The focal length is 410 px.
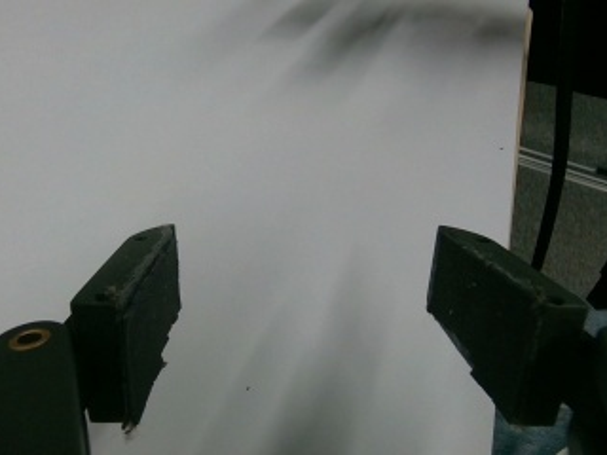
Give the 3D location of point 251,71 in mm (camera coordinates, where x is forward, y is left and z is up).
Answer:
(255, 33, 98)

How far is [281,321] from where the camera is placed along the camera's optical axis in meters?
0.152

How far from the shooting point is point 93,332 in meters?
0.067

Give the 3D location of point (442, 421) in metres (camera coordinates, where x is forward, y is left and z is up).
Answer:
(0.136, -0.045, -0.063)

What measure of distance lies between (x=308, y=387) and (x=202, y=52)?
0.727 ft

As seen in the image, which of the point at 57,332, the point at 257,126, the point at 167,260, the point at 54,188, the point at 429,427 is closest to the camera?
the point at 57,332

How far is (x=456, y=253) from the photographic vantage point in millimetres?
84

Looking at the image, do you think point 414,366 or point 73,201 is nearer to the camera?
point 414,366

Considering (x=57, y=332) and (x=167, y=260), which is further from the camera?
(x=167, y=260)

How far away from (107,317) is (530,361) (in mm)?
70

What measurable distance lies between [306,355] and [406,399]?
0.036 metres

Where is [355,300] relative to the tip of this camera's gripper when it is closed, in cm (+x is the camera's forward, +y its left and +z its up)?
(4.7, -2.0, -2.1)

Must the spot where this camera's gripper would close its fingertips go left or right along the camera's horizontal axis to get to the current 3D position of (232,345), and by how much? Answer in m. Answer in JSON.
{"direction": "left", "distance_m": 0.025}

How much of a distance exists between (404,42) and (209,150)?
177 mm

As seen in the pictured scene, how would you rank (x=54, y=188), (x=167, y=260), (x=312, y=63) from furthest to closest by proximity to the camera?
(x=312, y=63) → (x=54, y=188) → (x=167, y=260)

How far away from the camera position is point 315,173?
203 mm

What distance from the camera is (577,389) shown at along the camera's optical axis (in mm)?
67

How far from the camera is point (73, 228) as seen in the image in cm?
16.6

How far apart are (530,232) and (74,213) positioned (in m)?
1.152

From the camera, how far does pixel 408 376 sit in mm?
144

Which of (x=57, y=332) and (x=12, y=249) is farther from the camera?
(x=12, y=249)

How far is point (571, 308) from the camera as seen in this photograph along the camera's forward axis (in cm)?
6.8

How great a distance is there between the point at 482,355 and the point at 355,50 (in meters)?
0.249

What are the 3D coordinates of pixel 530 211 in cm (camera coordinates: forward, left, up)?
(114.7, -60.1, 4.3)

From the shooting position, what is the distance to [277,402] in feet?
0.437

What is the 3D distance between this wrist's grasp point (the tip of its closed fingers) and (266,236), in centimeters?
6.4

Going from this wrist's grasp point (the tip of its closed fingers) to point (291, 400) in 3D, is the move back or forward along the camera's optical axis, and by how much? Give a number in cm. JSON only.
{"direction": "forward", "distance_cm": 2.0}
